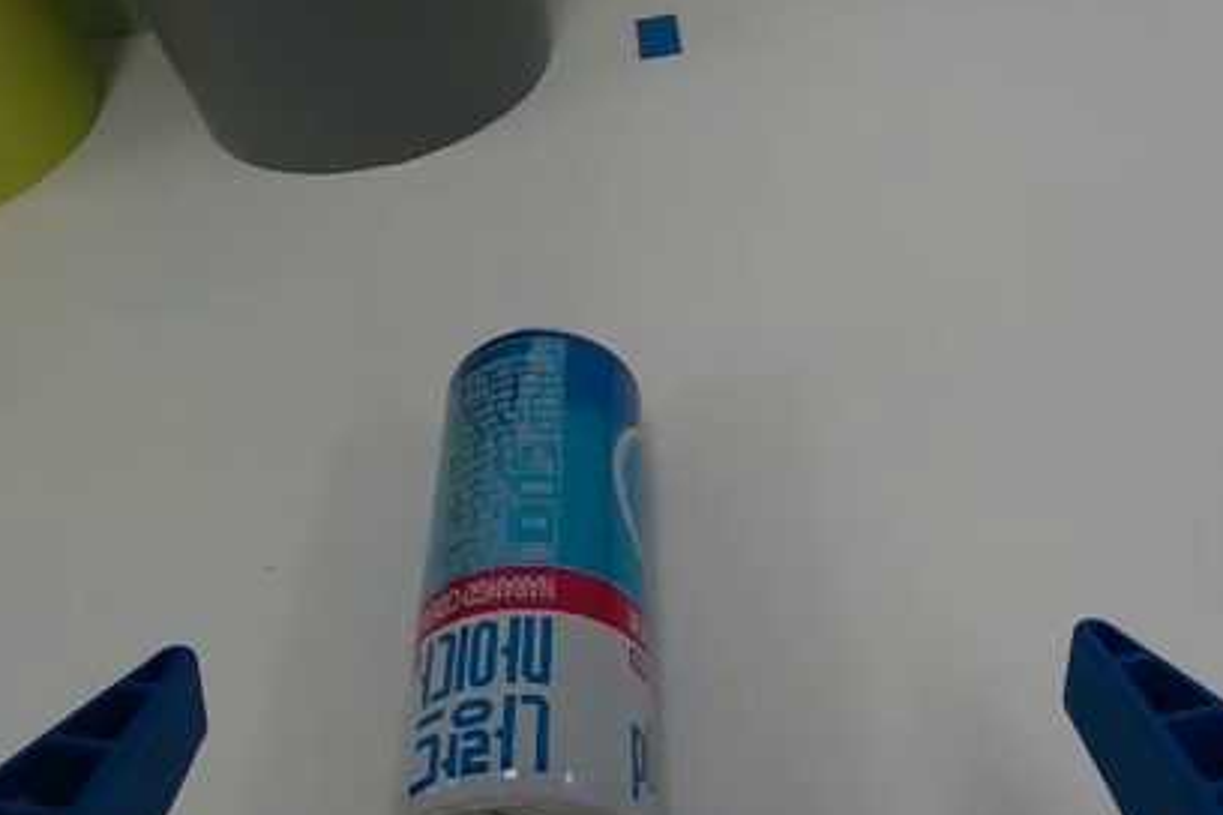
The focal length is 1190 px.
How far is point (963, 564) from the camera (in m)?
0.298
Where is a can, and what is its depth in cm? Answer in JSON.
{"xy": [535, 627], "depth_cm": 23.9}
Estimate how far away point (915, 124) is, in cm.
44.8
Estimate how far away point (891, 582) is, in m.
0.297
